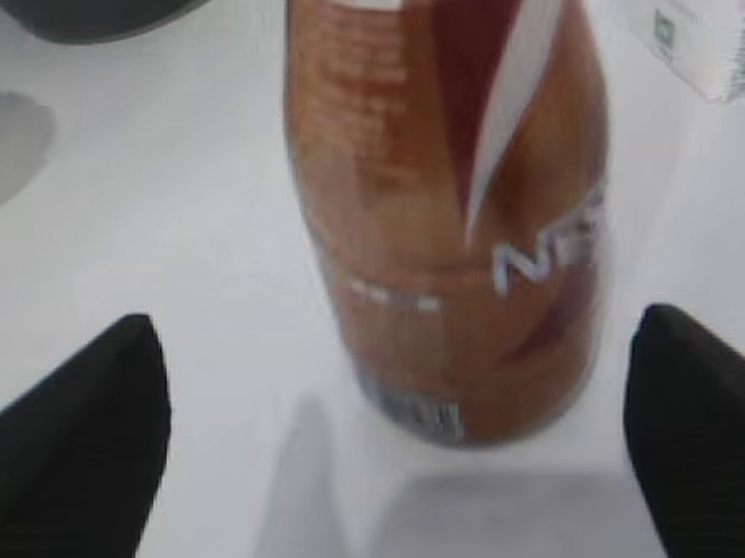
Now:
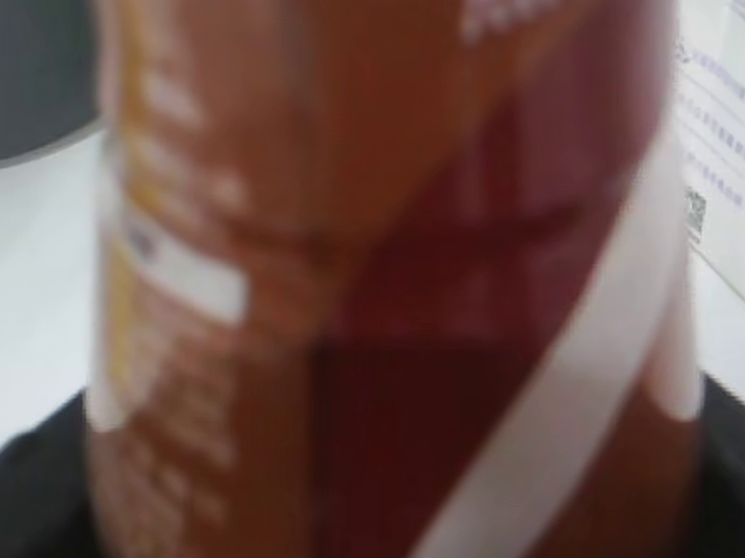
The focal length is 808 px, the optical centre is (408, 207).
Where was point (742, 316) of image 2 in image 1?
[701, 108]
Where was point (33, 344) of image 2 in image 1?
[181, 155]
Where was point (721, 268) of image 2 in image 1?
[686, 75]
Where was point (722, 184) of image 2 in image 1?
[685, 7]
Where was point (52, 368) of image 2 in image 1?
[199, 169]
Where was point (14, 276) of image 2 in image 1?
[156, 112]
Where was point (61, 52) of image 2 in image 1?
out of view
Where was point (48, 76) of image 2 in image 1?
out of view
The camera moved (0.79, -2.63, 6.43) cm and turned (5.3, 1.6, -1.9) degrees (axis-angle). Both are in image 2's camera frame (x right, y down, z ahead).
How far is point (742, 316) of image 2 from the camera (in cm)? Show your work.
In image 1: (701, 108)
Lens distortion: small
Corrected for the turn = (701, 108) rotated by (-5.3, -1.6, 1.9) degrees = (676, 193)
Shift in y = 193 - 316 = -123 px
Pixels from centre = 193 - 207 = -14 px
Depth = (focal length · move down - pixels from centre · move ahead) / shift = (808 · (-2.63) - (-14) · 6.43) / (-123) = (-2125.04 - (-90.02)) / (-123) = -2035.02 / (-123) = 16.5 cm
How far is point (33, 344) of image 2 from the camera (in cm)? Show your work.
In image 1: (181, 155)
Lens distortion: small
Corrected for the turn = (181, 155) rotated by (-5.3, -1.6, 1.9) degrees = (158, 222)
Shift in x = 158 - 33 = 125 px
Pixels from centre = 158 - 408 = -250 px
Depth = (focal length · move right - pixels from centre · move ahead) / shift = (808 · 0.79 - (-250) · 6.43) / 125 = (638.32 - (-1607.5)) / 125 = 2245.82 / 125 = 18.0 cm
